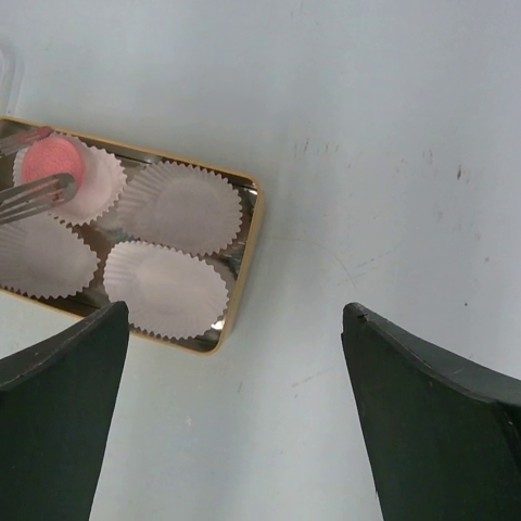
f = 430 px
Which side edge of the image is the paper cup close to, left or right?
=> Left
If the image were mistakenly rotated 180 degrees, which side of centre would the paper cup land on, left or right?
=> Right
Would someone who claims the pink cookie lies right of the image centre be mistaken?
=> Yes
